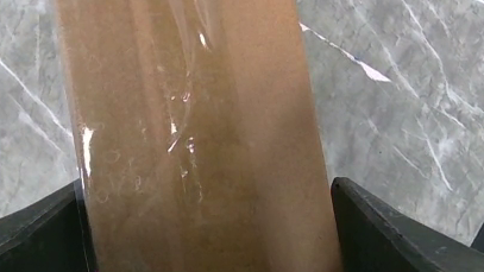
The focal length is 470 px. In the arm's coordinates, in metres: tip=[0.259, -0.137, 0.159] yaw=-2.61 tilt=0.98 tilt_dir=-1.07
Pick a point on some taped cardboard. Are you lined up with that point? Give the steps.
Taped cardboard: at (200, 158)
Going straight down, the gripper lands at: (219, 186)
Gap right in the image ≈ -0.005 m
Gap up in the image ≈ 0.008 m
Image right, in the arm's axes = (cos(yaw), sin(yaw)) = (cos(-2.61), sin(-2.61)) = (-0.862, -0.507)
Image up, in the arm's axes = (-sin(yaw), cos(yaw)) = (0.507, -0.862)
Move = gap right × image right + gap up × image up = -0.005 × (-0.862, -0.507) + 0.008 × (0.507, -0.862) = (0.008, -0.004) m
Goal = tip + move = (0.259, -0.137) + (0.008, -0.004) = (0.267, -0.141) m
Length of the move = √(0.008² + (-0.004)²) = 0.009 m
Lined up (within 0.02 m)? 0.009 < 0.02, so yes
